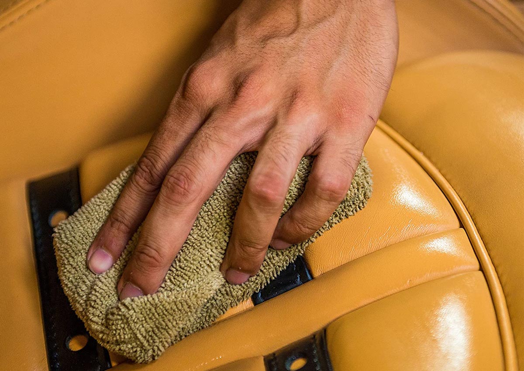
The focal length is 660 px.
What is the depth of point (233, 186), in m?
0.277
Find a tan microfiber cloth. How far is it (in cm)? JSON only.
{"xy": [187, 270], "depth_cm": 26.5}
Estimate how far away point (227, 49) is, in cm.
30.8
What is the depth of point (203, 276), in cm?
26.5
